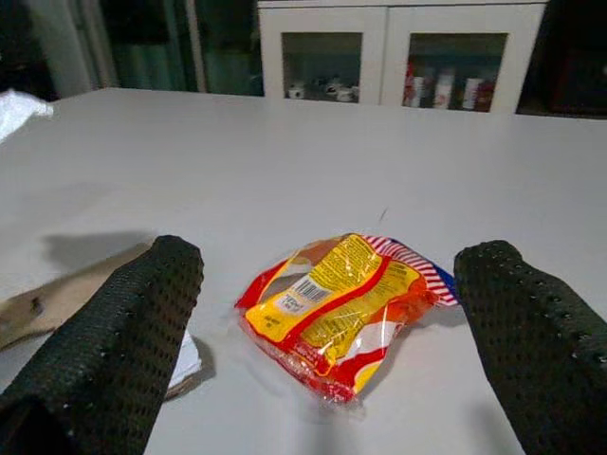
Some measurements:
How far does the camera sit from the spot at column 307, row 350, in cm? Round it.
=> 20
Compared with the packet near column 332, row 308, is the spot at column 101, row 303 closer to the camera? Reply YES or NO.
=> YES
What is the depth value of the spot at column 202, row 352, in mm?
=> 215
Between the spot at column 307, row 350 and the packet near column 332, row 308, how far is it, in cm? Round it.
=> 3
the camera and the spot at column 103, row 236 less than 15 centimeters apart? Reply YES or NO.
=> NO
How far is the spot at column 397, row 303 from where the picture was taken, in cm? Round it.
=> 21
